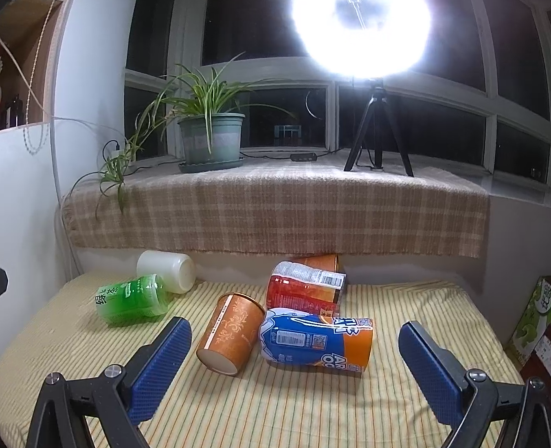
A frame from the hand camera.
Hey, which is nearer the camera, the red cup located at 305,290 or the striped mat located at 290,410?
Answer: The striped mat
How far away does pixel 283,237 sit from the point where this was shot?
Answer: 16.4 in
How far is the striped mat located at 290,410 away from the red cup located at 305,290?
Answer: 5.9 in
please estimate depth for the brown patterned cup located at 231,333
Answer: 10.0 in
